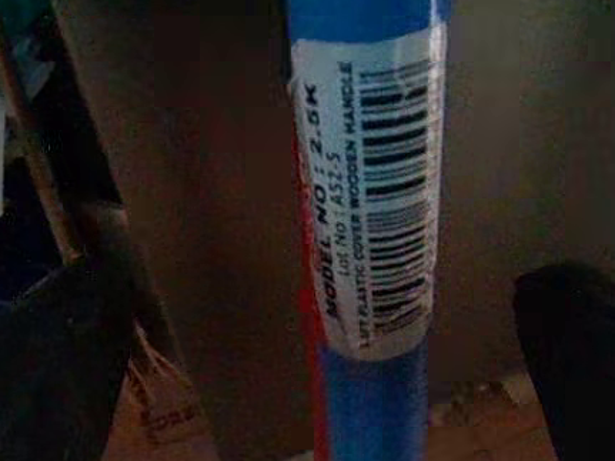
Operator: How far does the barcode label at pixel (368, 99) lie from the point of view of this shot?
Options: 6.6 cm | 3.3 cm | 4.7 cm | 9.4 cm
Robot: 6.6 cm
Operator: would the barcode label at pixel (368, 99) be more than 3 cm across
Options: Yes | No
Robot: No
